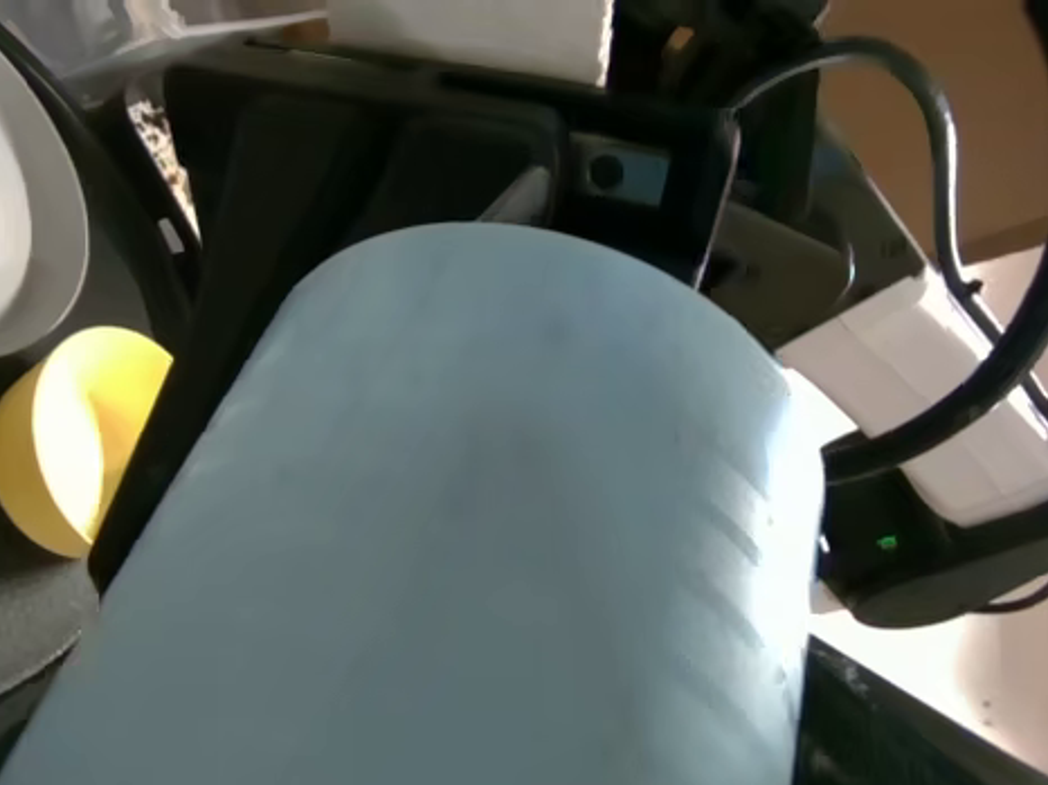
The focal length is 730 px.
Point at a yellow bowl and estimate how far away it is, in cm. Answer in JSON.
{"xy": [70, 414], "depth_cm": 38.1}
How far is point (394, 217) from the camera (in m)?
0.100
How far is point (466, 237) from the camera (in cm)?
8.4
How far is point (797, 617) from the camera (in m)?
0.079
